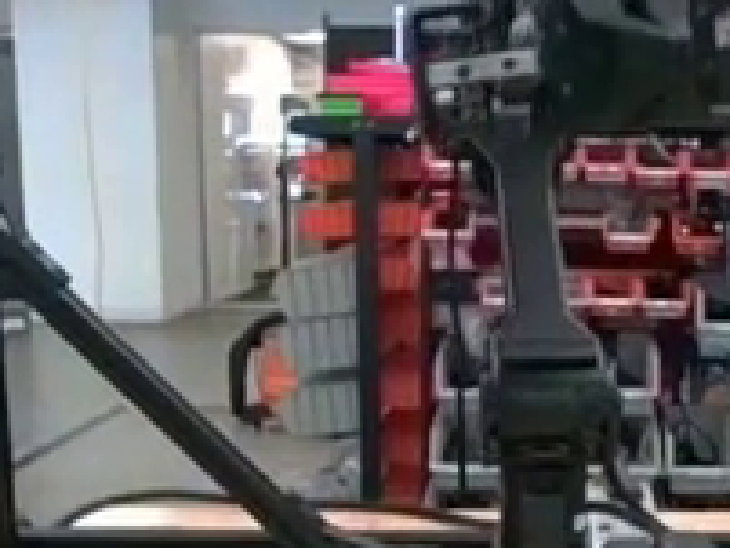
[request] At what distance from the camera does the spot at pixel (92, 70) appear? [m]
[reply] Approximately 5.09 metres
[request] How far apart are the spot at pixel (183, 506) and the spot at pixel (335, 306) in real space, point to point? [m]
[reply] Approximately 1.80 metres
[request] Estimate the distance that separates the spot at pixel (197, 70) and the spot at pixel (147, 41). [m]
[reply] Approximately 0.23 metres
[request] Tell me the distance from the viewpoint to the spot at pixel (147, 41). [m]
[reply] Approximately 5.07 metres
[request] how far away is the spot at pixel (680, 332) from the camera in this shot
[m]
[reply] Approximately 2.16 metres
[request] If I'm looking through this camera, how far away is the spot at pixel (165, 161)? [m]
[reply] Approximately 5.07 metres
